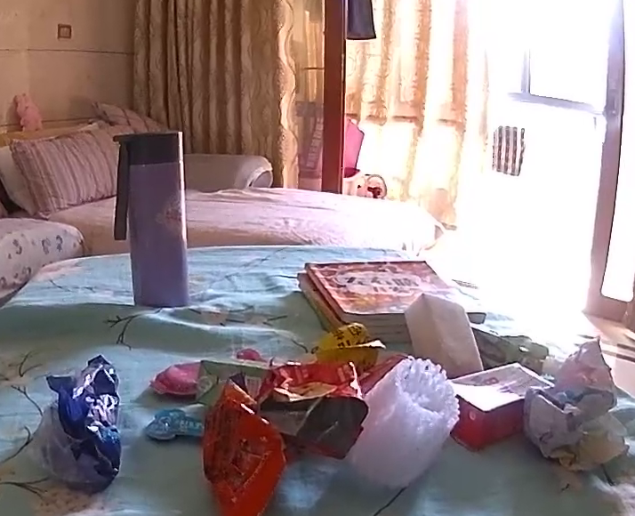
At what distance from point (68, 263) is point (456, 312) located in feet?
1.930

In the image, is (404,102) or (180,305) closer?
(180,305)

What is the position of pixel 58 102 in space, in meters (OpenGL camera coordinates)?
(-1.329, 0.883, -2.615)

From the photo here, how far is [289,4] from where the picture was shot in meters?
2.565

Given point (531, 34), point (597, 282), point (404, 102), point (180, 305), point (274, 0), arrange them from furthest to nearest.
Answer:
point (404, 102) > point (531, 34) > point (274, 0) > point (597, 282) > point (180, 305)

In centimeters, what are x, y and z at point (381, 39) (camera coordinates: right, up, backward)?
(49.3, 163.0, -382.8)

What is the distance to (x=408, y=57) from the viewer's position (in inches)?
149.09

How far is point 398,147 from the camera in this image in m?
3.971

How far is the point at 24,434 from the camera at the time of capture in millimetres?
335

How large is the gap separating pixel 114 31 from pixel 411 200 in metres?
2.275

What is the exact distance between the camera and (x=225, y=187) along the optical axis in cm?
246.3

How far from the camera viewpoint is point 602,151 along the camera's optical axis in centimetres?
217.1

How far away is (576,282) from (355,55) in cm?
235.4

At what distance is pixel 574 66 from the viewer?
327.5 cm

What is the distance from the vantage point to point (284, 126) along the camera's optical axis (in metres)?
2.675

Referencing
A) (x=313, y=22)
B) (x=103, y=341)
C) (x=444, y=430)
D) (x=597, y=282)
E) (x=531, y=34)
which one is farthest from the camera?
(x=531, y=34)

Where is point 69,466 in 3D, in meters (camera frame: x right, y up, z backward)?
(-0.145, -0.118, -0.279)

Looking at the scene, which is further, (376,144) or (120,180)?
(376,144)

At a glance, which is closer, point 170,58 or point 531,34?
point 170,58

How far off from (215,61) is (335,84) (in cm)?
63.2

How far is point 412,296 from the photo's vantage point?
58.3 centimetres

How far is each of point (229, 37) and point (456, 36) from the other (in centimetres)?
173.8

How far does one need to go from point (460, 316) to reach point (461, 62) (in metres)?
3.587
